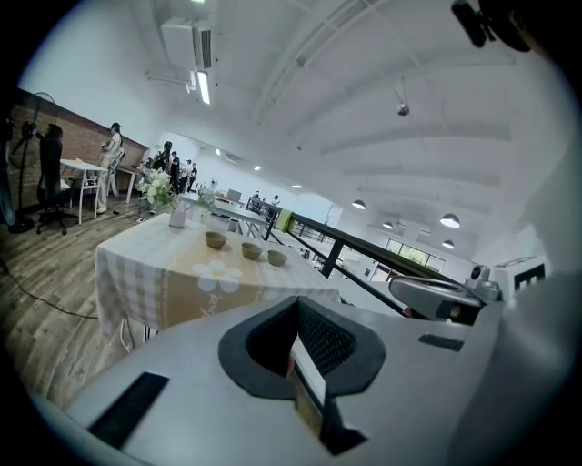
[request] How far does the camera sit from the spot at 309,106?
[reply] 252 cm
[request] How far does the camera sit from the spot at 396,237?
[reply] 527 cm
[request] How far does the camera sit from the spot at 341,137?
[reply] 320 cm
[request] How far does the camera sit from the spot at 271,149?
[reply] 386 cm
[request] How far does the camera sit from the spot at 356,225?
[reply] 565 cm
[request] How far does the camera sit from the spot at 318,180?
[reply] 468 cm
